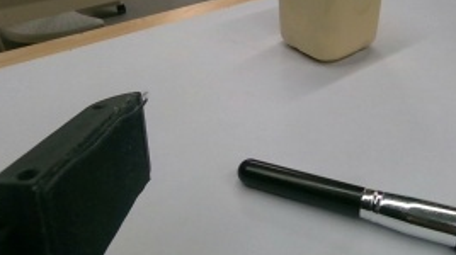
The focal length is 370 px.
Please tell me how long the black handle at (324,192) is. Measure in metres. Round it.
about 0.08 metres

